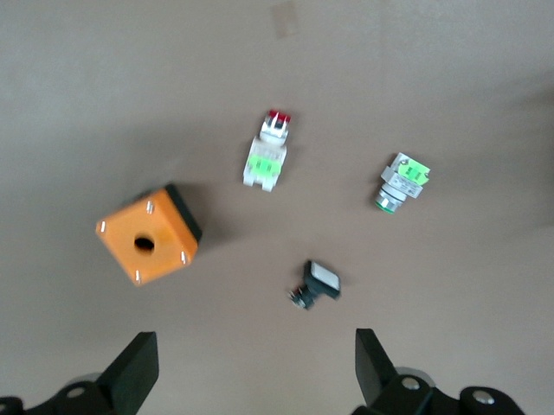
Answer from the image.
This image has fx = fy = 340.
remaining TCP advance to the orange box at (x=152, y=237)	178 mm
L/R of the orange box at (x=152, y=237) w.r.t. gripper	Left
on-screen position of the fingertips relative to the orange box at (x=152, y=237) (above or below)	Below
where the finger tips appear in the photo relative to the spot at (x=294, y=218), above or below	Below
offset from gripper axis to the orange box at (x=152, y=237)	119 mm to the left, then 20 mm up
